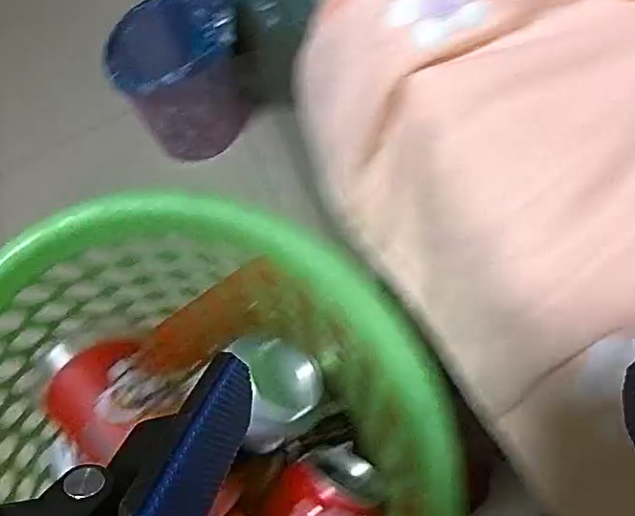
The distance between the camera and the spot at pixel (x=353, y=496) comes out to three hundred thirteen millimetres.
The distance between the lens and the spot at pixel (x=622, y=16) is two hundred forty-two millimetres.
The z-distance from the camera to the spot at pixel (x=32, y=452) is three hundred twenty millimetres.
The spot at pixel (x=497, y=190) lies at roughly two hundred sixteen millimetres from the camera.
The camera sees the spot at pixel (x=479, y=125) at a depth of two hundred twenty-seven millimetres.
